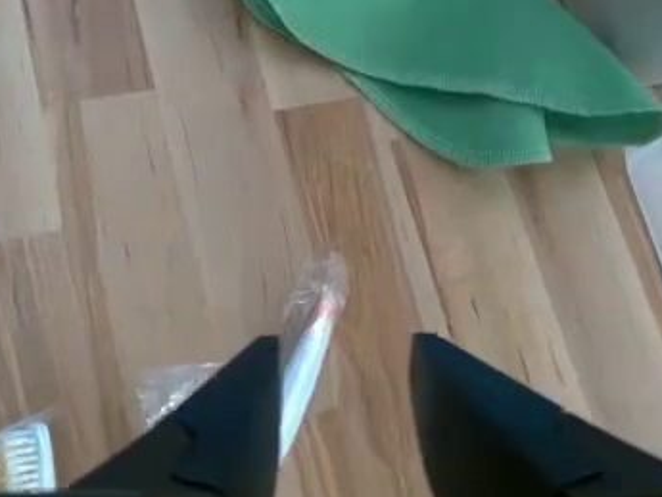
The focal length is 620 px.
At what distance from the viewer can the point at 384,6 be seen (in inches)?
10.36

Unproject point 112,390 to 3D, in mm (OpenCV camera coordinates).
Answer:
(-76, 49, 211)

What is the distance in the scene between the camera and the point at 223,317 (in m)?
0.23

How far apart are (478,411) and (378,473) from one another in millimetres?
162

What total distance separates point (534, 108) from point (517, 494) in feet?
0.68

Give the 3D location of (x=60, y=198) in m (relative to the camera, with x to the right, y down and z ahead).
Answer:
(-0.100, -0.019, 0.224)

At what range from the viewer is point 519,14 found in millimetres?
265

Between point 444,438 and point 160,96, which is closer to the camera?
point 444,438

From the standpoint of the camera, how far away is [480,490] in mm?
76

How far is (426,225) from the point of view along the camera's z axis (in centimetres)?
25.4

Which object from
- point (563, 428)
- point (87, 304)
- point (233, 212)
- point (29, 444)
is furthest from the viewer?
point (233, 212)

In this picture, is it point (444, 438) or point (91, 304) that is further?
point (91, 304)

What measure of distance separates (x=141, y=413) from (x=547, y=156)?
0.587ft

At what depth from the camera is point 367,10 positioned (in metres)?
0.26

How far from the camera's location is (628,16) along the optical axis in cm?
25.8

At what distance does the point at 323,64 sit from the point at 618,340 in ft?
0.55

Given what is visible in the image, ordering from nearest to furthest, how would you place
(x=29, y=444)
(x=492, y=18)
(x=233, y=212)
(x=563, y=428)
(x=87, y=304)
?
(x=563, y=428) < (x=29, y=444) < (x=87, y=304) < (x=233, y=212) < (x=492, y=18)

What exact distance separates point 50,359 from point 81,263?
0.04 metres

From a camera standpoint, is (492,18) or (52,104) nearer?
(52,104)

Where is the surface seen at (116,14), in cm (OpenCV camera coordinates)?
(-8.8, -9.5, 24.7)

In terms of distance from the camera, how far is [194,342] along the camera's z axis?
222 mm

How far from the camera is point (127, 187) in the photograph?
0.758 ft

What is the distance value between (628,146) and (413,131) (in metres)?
0.10
